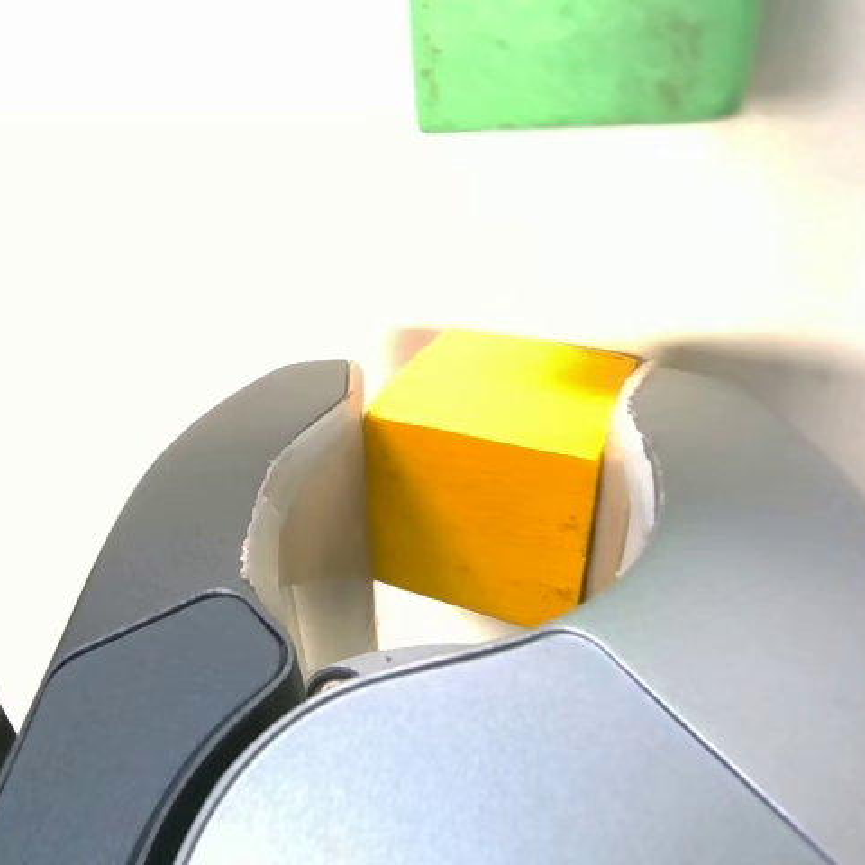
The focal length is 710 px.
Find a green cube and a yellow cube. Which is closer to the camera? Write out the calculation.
Green cube: pixel (577, 62), depth ≈ 8.3 cm
Yellow cube: pixel (491, 478), depth ≈ 10.4 cm
Comparison: 8.3 < 10.4
Answer: green cube
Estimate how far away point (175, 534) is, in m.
0.081
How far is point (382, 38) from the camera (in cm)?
12.6
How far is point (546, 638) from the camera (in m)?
0.061
